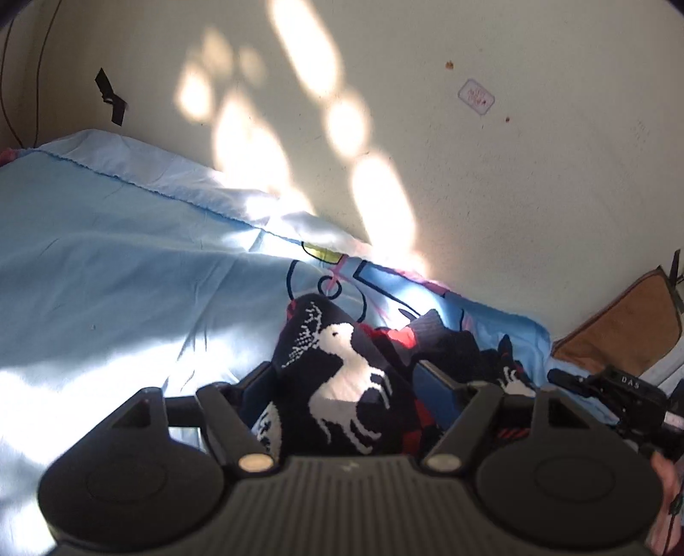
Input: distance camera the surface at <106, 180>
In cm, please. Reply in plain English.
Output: The camera sees the surface at <106, 180> at a depth of 21.9 centimetres.
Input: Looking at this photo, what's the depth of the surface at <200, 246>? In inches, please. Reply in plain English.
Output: The estimated depth of the surface at <200, 246> from the camera is 8.8 inches.
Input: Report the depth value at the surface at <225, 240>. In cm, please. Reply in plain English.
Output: The surface at <225, 240> appears at a camera distance of 24.8 centimetres.
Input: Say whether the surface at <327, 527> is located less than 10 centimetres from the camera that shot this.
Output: Yes.
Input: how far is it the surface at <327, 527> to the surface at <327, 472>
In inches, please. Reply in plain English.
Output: Between the surface at <327, 527> and the surface at <327, 472>, the distance is 0.6 inches.
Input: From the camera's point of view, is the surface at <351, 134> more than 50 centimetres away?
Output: No.
